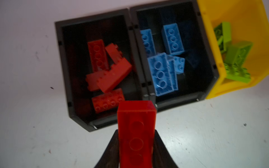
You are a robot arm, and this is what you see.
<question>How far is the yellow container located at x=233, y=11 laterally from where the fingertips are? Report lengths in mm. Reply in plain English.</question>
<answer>218 millimetres to the right to line up with the yellow container located at x=233, y=11.</answer>
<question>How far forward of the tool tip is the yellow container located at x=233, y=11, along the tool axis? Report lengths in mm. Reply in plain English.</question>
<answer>186 millimetres along the approach axis.</answer>
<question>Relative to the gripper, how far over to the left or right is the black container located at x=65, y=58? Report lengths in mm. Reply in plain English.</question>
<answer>Roughly 105 millimetres to the left.</answer>
